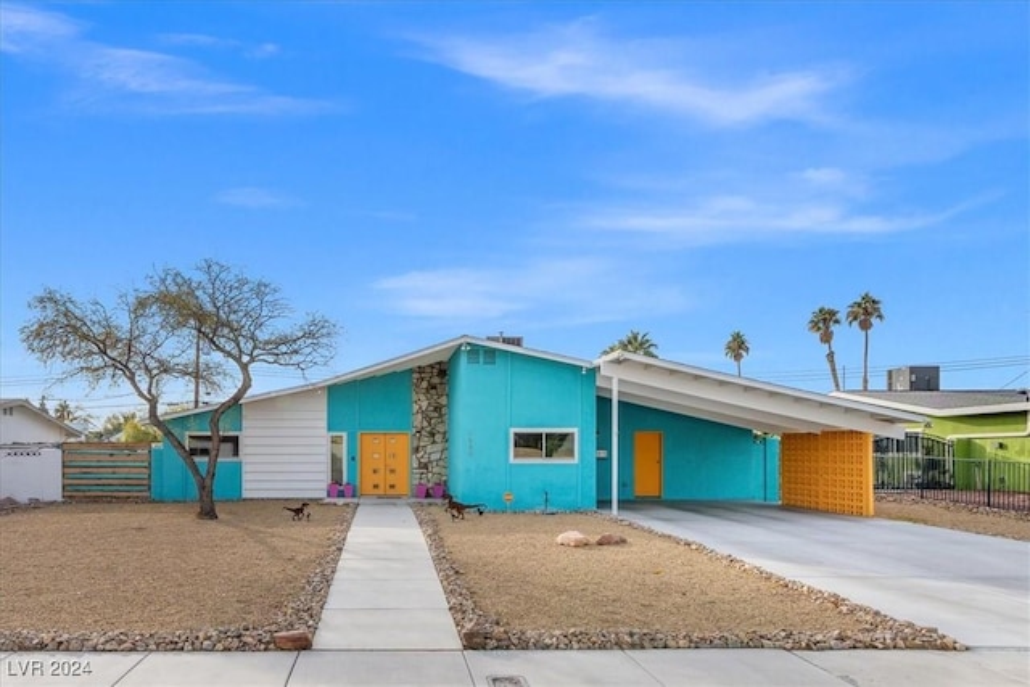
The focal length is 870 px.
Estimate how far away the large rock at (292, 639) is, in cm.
679.3
